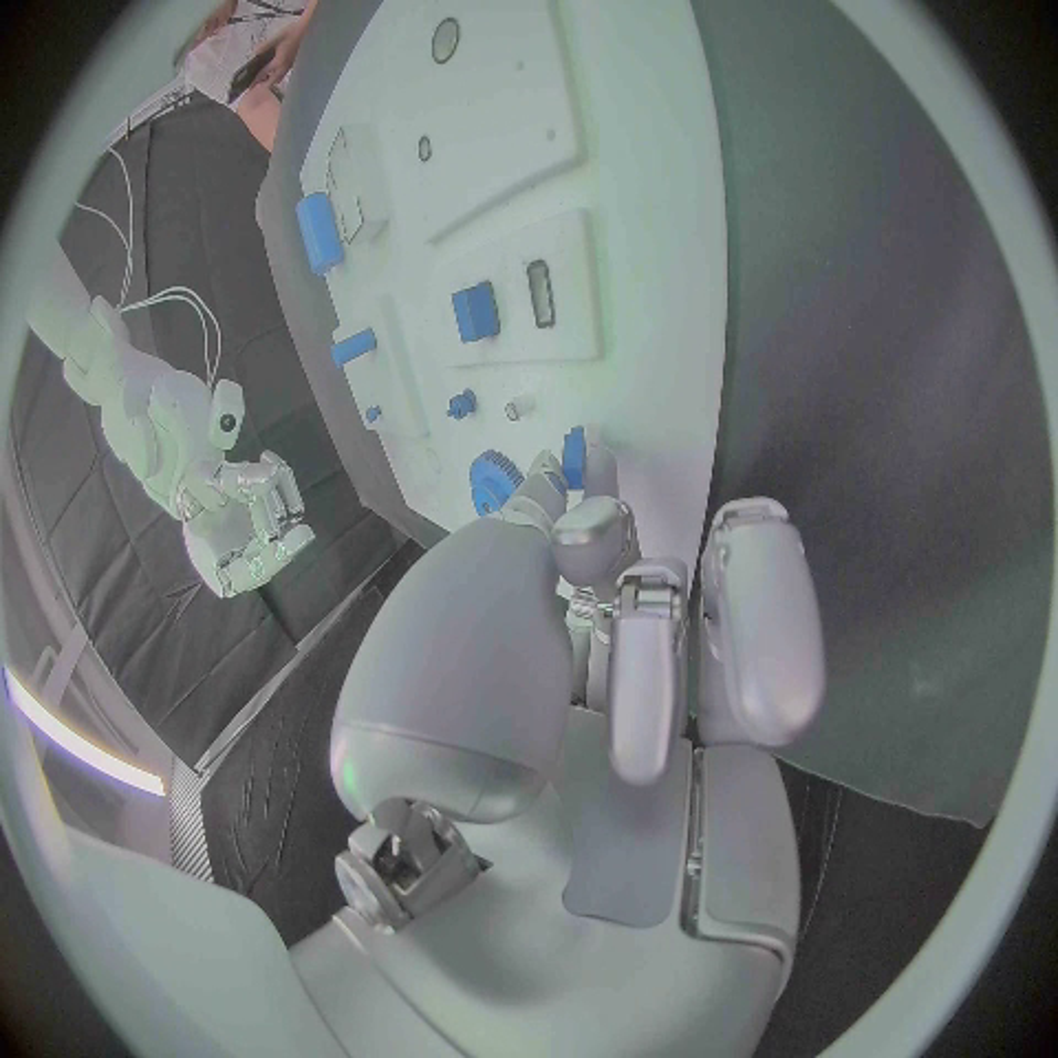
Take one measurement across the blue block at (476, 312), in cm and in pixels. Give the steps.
Physical size ≈ 1.9 cm
Opposite edges: (471, 290), (482, 335)
Size in the image = sqrt((482 - 471)^2 + (335 - 290)^2) = 46 px
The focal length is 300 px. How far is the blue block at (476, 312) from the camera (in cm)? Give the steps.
Distance from the camera = focal length * physical size / size in the image = 300 * 1.9 / 46 = 12.4 cm
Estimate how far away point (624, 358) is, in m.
0.117
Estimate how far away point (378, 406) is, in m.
0.282
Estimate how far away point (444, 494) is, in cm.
31.2
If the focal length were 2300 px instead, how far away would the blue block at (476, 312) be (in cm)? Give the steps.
Distance from the camera = focal length * physical size / size in the image = 2300 * 1.9 / 46 = 95.0 cm
